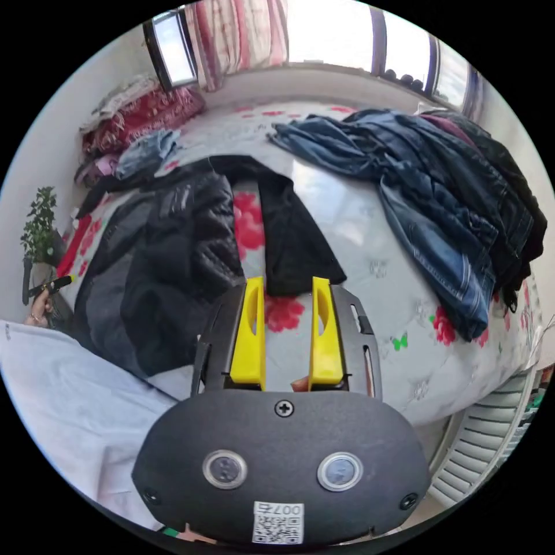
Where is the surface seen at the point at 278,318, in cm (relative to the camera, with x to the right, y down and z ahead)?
(-0.1, 5.1, 22.7)

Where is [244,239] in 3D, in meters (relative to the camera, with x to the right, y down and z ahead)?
(-0.064, -0.080, 0.284)

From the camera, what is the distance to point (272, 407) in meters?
0.044

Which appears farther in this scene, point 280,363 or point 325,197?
point 325,197

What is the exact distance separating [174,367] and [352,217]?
0.428 metres

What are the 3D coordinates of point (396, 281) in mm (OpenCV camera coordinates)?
(205, -3, 239)

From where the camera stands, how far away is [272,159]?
390 millimetres

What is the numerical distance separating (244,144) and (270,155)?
157 millimetres

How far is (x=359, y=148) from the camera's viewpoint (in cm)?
32.3

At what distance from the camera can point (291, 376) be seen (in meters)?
0.197

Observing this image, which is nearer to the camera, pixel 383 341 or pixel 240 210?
pixel 383 341

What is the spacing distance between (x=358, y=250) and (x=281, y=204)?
0.554 ft

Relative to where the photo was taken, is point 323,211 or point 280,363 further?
point 323,211

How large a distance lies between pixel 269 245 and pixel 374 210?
0.249 metres

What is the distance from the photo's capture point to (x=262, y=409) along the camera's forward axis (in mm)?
43

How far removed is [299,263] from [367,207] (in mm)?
216

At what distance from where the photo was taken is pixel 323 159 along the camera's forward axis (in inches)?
13.93

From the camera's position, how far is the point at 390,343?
0.669ft

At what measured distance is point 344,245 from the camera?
0.880ft

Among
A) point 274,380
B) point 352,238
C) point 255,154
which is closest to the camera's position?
point 274,380

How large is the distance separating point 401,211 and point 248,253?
12.65 inches

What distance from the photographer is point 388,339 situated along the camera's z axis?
0.678ft

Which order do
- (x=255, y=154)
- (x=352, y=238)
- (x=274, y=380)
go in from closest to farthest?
(x=274, y=380), (x=352, y=238), (x=255, y=154)
